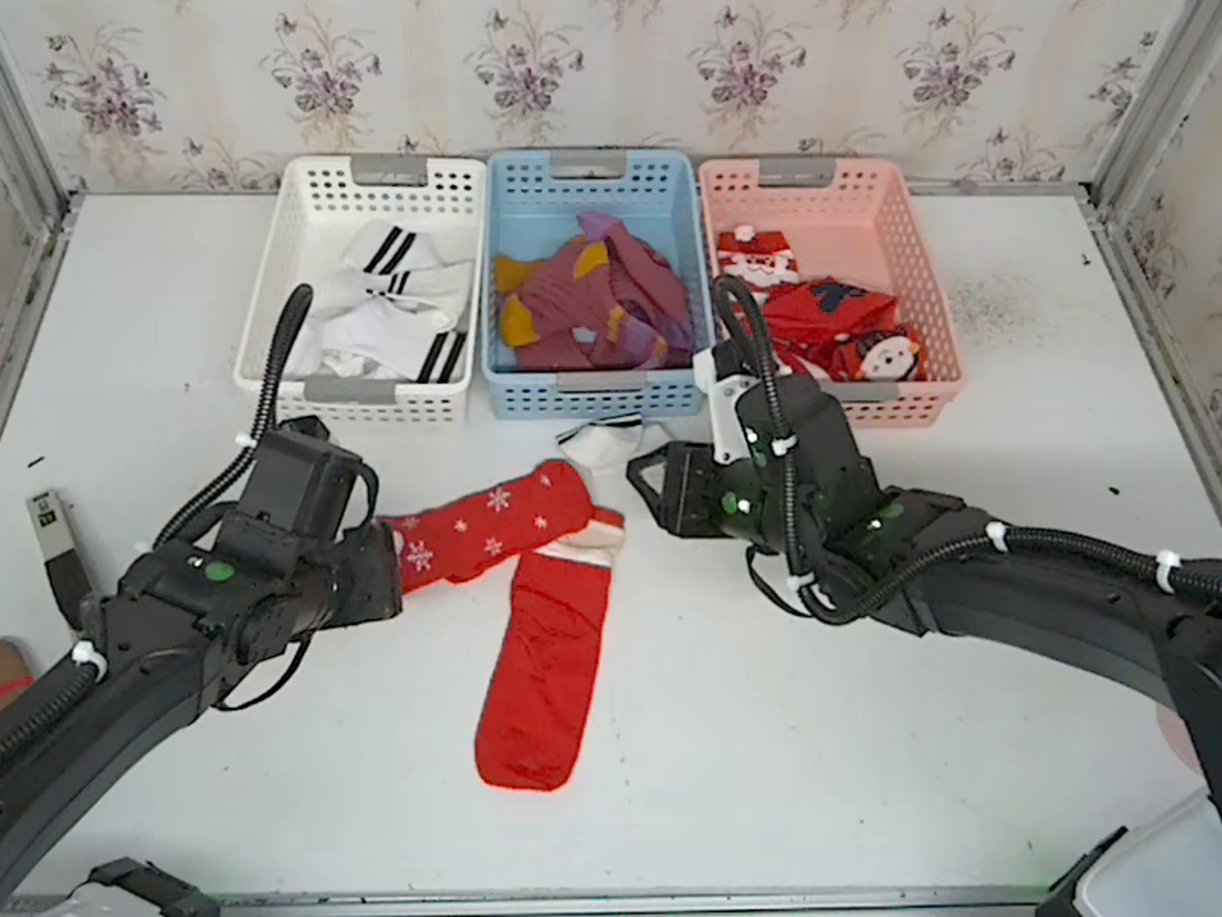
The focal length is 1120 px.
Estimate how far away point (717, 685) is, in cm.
88.4
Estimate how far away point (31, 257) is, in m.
1.22
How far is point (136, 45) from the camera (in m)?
1.11
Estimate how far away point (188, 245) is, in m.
1.21
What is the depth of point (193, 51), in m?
1.12
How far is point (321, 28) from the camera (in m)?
1.11
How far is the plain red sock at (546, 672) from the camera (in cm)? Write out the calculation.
Real size ≈ 18.6 cm
Endpoints: (523, 787), (569, 557)
Size in the image = √((569 − 523)² + (787 − 557)²) = 235 px
Depth = focal length × real size ÷ size in the image = 1120 × 18.6 ÷ 235 = 88.6 cm
